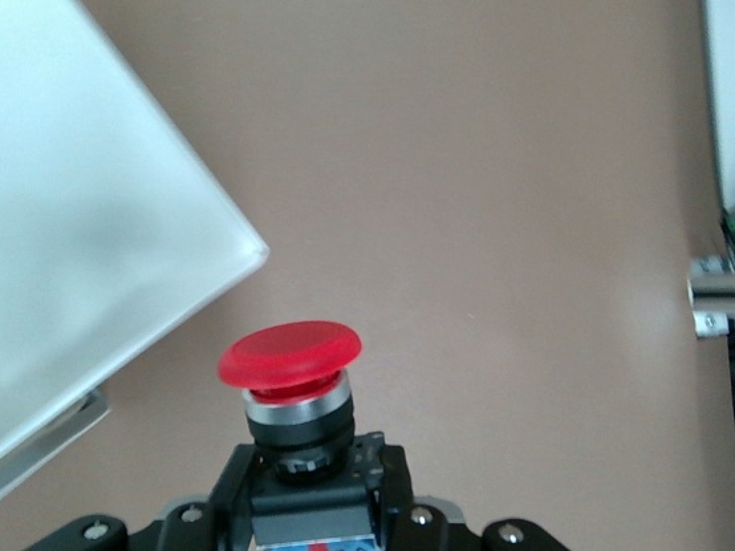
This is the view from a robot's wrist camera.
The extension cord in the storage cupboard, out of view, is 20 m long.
How far is it from the red cap at [289, 356] over to the surface at [340, 530]?
4.9 centimetres or so.
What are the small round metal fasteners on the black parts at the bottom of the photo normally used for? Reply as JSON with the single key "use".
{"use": "holding parts together"}
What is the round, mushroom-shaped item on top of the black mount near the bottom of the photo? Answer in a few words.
A push button
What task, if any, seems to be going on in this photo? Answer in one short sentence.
No clear task can be made out, as the gripper doesn't appear to be handling anything.
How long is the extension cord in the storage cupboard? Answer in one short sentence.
The extension cord is 20 m long.
